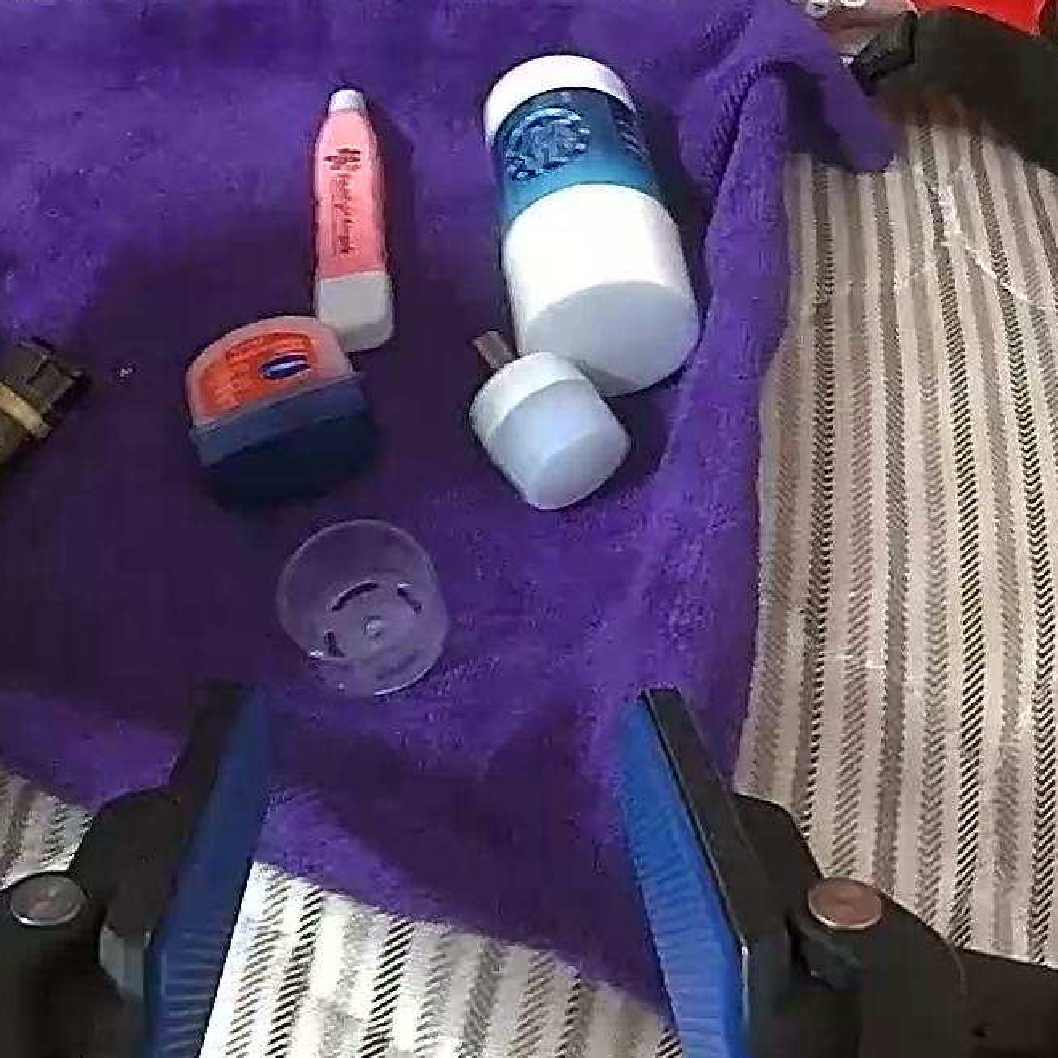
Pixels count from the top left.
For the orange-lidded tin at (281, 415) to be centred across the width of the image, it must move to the right.
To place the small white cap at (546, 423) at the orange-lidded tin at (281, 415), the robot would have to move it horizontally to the left in the image.
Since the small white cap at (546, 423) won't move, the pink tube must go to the right in the image to meet it.
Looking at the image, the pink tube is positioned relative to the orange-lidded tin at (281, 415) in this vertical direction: up.
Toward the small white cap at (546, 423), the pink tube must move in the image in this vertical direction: down.
